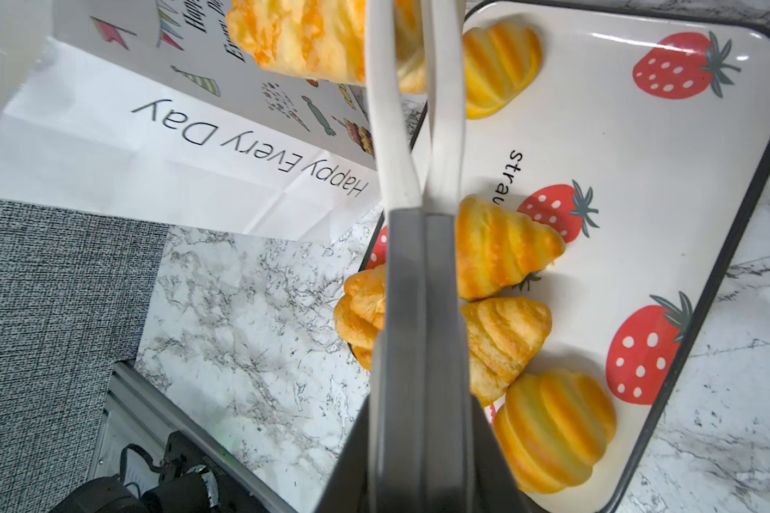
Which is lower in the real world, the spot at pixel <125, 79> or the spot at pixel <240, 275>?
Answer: It's the spot at pixel <240, 275>.
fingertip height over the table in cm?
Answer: The drop is 22.2cm.
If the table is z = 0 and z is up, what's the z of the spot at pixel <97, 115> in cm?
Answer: It's 24.3cm up.
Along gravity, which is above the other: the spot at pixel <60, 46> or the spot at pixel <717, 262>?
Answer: It's the spot at pixel <60, 46>.
